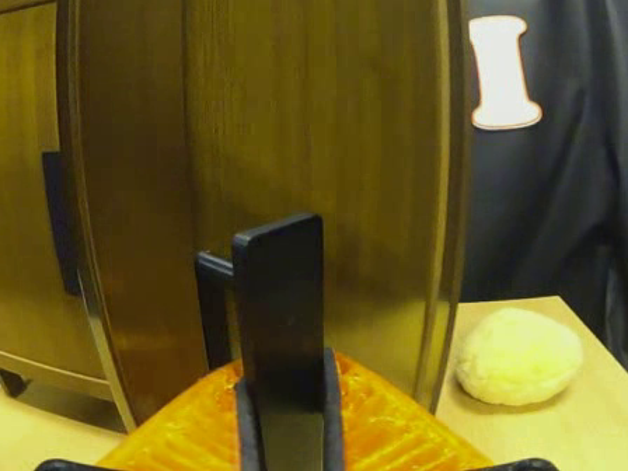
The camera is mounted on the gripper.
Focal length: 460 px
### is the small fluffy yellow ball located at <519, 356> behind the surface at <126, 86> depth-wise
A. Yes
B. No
A.

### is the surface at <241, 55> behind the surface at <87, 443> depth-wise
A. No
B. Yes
A.

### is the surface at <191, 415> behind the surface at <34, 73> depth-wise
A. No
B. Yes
A.

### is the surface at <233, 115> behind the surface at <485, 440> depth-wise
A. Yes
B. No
B.

